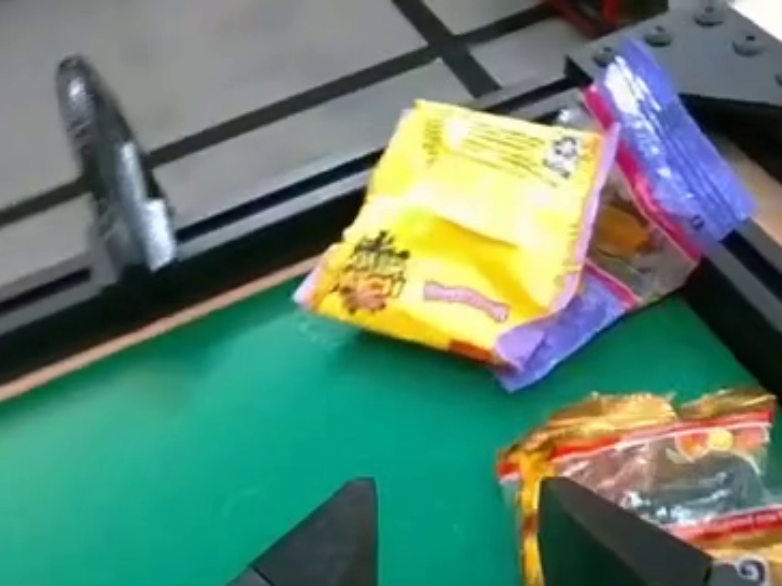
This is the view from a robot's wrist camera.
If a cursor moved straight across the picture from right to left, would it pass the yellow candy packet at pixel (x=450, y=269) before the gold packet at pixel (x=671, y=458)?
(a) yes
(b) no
(b)
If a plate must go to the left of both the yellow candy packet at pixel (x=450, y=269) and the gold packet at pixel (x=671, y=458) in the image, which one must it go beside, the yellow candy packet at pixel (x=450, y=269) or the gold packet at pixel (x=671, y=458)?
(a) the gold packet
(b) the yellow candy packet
(b)
